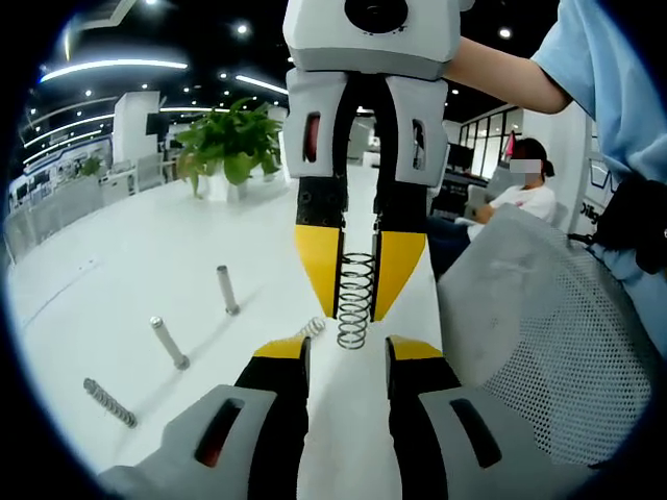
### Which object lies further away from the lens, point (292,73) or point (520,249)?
Farther: point (520,249)

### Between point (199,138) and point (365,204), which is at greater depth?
My answer is point (365,204).

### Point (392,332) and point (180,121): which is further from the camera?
Point (180,121), I'd say.

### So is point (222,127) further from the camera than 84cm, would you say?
no

